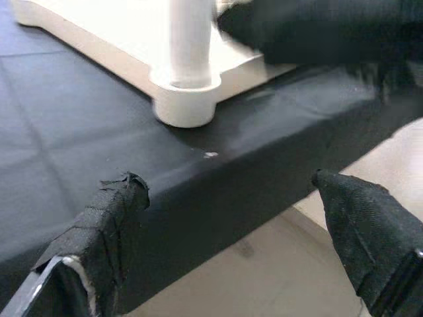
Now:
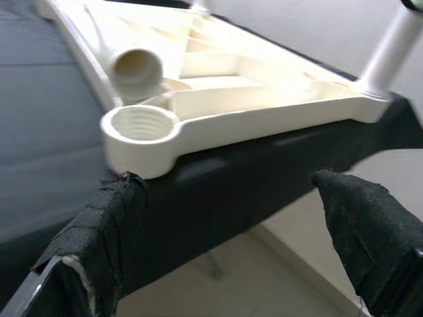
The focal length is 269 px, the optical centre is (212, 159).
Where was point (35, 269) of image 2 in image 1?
on the gripper
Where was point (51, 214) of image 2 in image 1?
hidden
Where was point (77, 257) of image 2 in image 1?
on the gripper
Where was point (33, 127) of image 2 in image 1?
[54, 146]
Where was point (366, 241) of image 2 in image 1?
on the gripper
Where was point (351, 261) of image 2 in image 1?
on the gripper
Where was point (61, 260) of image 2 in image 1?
on the gripper
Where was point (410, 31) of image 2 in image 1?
out of view
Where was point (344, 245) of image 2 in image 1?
on the gripper
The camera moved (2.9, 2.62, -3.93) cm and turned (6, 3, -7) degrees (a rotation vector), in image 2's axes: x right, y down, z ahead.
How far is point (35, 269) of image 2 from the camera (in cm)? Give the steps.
Same point in image 1: it moves with the camera, so can't triangulate
Estimated depth ≈ 5.8 cm
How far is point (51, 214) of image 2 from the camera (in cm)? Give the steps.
Same point in image 1: hidden, so can't triangulate
Estimated depth ≈ 18.1 cm
